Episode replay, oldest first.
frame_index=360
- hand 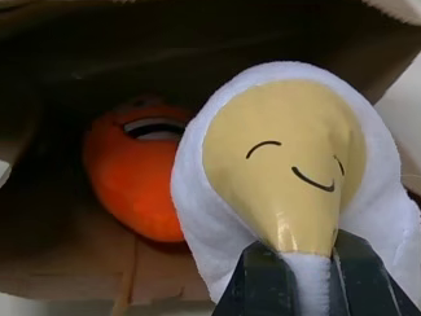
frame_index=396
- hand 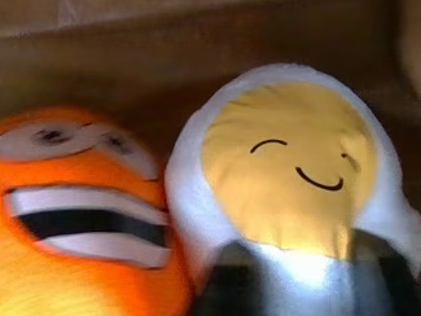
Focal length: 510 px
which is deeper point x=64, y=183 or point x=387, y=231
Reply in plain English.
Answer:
That would be point x=64, y=183.
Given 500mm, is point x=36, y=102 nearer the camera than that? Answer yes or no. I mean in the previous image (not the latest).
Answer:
yes
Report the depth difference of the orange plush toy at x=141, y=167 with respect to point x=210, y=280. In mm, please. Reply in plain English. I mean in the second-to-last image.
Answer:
Just about 91mm.
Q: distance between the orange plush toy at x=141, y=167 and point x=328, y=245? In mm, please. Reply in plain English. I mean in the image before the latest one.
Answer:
Close to 133mm.
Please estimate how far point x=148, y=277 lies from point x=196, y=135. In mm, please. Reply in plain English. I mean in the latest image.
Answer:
About 34mm, straight-line.
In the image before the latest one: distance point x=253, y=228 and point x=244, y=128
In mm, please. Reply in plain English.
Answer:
Roughly 21mm in a straight line.
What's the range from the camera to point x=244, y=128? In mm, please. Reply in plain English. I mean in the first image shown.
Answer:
Approximately 100mm.
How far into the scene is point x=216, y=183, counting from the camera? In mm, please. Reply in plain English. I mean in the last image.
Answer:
It's roughly 105mm from the lens.
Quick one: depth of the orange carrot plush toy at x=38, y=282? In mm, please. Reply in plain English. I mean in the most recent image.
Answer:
107mm, roughly.
